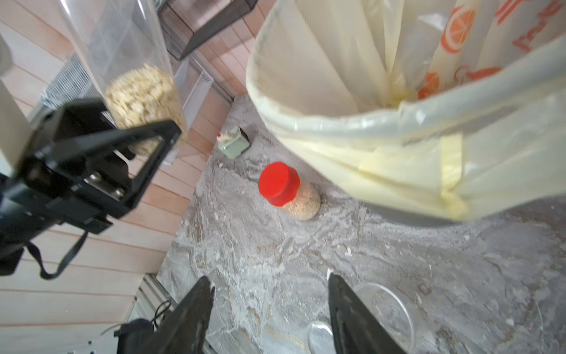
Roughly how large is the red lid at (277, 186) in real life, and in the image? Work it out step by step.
Physical size ~ 6.4 cm
Endpoints: (269, 201), (289, 166)
Size in the image = sqrt((289 - 269)**2 + (201 - 166)**2) = 40 px
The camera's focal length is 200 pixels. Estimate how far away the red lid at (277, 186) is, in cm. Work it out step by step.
Distance from the camera = focal length * physical size / size in the image = 200 * 6.4 / 40 = 32.0 cm
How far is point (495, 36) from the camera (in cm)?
19.2
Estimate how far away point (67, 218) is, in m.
0.146
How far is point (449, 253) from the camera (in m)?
0.268
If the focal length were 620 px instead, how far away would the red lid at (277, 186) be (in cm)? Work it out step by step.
Distance from the camera = focal length * physical size / size in the image = 620 * 6.4 / 40 = 99.2 cm
